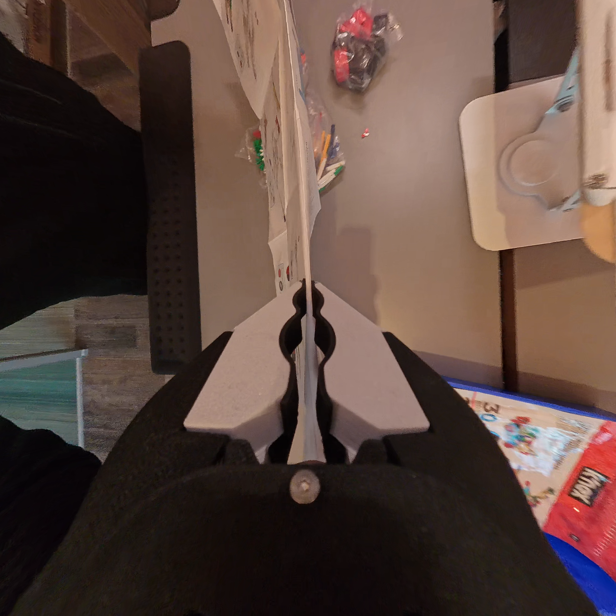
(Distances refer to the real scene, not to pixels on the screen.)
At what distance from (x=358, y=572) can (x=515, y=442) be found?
0.40 m

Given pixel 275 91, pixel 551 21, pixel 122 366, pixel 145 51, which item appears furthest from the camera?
pixel 122 366

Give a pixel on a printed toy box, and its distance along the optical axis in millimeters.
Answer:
[550, 466], 321 millimeters

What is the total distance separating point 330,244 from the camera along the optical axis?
0.43 metres

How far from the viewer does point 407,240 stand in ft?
1.34

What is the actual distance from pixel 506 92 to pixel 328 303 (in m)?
0.49

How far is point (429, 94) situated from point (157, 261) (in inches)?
20.99

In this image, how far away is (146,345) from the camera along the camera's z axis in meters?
1.65

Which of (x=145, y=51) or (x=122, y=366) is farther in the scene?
(x=122, y=366)

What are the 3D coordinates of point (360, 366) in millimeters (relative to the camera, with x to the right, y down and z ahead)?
(16, 18, 81)

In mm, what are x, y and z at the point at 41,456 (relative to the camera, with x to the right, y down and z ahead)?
(-255, 142, 247)

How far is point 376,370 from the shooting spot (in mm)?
79

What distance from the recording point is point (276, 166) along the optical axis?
0.19 metres

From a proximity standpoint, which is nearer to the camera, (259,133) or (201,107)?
(259,133)

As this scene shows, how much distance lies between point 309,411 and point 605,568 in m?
0.47

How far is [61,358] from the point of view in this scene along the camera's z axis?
162.8 centimetres

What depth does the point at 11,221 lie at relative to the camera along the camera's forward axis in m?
0.30

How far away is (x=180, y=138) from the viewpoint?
1.530 ft
